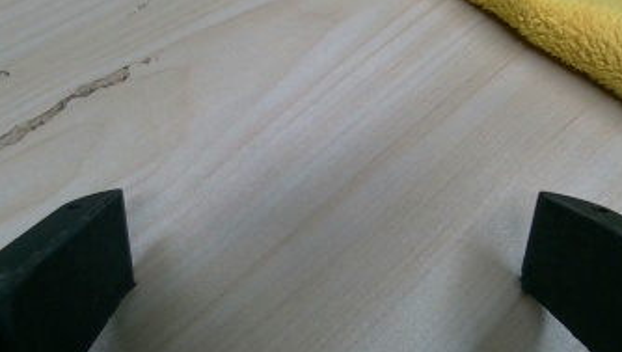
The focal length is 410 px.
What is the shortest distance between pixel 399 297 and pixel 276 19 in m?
0.096

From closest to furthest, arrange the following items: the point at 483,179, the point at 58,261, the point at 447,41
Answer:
the point at 58,261, the point at 483,179, the point at 447,41

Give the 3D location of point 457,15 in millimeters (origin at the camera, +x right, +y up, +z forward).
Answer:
(50, 55, 140)

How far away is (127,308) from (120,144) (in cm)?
4.6

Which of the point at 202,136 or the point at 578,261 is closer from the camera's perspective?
the point at 578,261

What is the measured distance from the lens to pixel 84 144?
0.367 ft

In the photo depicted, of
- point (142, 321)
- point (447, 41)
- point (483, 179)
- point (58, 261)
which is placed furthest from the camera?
point (447, 41)

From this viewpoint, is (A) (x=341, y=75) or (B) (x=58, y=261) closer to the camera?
(B) (x=58, y=261)

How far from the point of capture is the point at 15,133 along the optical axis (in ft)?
0.369

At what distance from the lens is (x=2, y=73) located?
12.1 cm

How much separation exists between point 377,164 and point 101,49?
95 mm

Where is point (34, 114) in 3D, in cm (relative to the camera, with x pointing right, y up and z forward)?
(-8.2, 1.8, 11.5)

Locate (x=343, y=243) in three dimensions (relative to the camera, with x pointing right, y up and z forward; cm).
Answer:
(0.8, -1.7, 10.3)

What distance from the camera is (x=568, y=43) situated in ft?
0.415

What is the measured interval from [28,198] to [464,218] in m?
0.116

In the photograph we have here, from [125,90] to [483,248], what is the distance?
11.1 centimetres

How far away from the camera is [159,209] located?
10.5 cm

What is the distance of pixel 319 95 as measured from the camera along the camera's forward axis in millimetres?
123

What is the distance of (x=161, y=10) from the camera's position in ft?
0.447

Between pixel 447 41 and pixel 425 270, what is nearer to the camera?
pixel 425 270

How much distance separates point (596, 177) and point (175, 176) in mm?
116

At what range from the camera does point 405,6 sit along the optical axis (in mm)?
141

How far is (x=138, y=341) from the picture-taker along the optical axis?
0.297 ft
